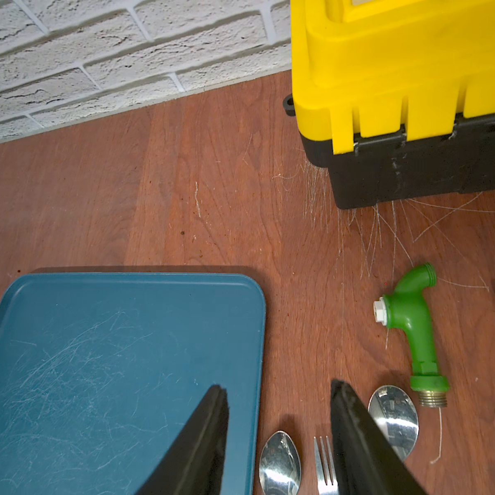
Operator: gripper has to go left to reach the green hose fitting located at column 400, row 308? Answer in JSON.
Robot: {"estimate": false}
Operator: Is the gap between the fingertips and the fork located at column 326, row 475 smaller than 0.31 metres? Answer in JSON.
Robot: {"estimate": true}
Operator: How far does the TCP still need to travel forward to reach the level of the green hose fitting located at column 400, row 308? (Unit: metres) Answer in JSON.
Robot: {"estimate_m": 0.118}
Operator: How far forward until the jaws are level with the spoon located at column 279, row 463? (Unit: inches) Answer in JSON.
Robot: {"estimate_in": 2.4}
